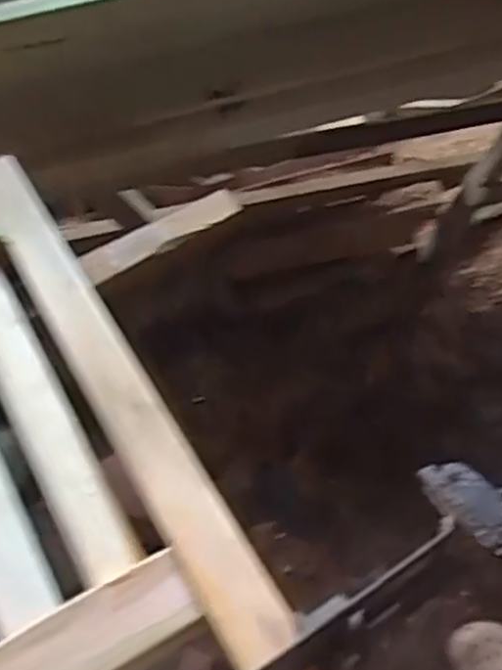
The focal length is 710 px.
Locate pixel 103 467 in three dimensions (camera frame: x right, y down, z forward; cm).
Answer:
(-12.3, 10.9, 60.0)

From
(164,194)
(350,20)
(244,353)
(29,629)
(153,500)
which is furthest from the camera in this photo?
(244,353)

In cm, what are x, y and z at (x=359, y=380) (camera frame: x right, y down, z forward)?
(23.4, 9.8, 152.4)

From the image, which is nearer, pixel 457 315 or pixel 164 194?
pixel 164 194

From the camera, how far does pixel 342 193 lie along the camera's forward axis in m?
1.398

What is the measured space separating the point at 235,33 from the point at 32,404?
55.5 centimetres

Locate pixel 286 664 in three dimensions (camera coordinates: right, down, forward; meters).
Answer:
(0.023, 0.215, 0.477)

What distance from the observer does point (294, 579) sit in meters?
1.287

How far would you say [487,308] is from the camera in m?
1.590

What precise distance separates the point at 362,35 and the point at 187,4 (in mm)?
231

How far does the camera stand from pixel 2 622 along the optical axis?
1.765 ft

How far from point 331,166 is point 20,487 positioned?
100.5 centimetres

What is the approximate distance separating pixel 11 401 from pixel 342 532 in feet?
2.866

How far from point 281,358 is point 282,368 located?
25mm

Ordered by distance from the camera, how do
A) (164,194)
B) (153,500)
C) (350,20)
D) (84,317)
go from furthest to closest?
(164,194) → (350,20) → (84,317) → (153,500)

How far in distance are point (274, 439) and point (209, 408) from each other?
14.7cm

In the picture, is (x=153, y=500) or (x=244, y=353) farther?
(x=244, y=353)

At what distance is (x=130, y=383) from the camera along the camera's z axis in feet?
2.071

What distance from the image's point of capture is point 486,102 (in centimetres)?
119.0

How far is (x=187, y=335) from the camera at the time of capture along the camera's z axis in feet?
5.020

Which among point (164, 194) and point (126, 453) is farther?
point (164, 194)

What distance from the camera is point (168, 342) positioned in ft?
4.943

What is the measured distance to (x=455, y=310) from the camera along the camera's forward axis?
158.9 centimetres
